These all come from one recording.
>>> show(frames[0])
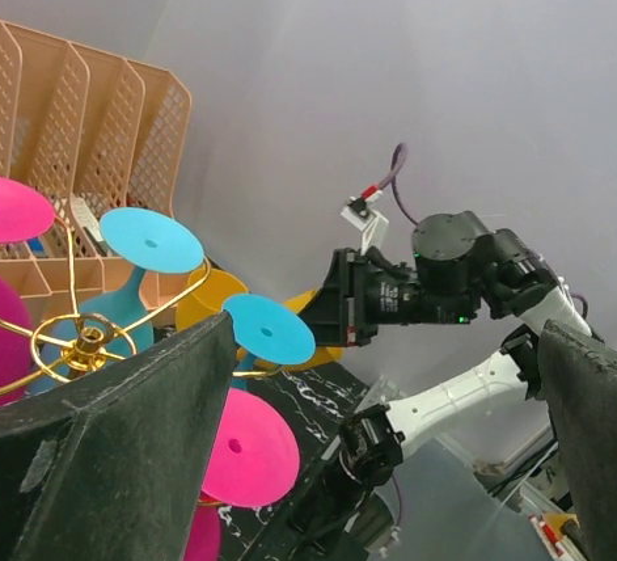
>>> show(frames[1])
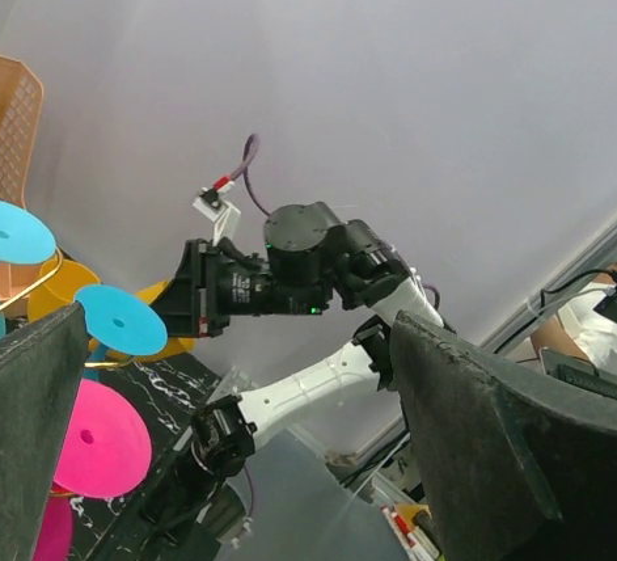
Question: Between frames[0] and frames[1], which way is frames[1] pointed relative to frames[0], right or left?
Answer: right

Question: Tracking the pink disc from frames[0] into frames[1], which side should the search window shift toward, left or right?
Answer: left

